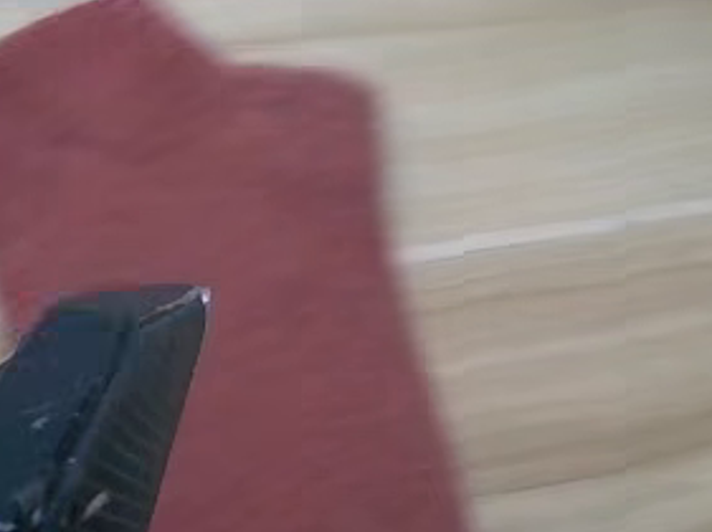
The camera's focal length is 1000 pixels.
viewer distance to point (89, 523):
7 cm
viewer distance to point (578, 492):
21 cm
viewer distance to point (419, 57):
29 cm
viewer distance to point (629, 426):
22 cm
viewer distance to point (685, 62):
29 cm
